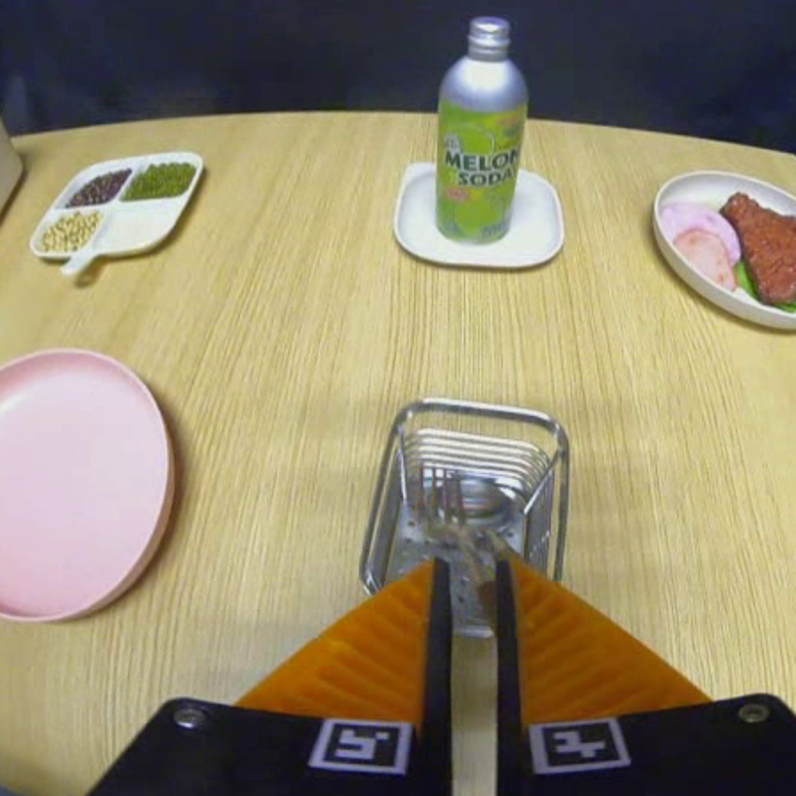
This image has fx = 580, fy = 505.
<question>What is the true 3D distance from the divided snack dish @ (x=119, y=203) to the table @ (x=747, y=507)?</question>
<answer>approx 57.5 cm</answer>
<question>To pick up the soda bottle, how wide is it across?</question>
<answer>That'd be about 5.6 cm.</answer>
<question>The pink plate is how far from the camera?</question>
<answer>The camera is 27.7 cm from the pink plate.</answer>
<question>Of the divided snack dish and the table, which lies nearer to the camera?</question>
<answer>The table is the nearer one.</answer>
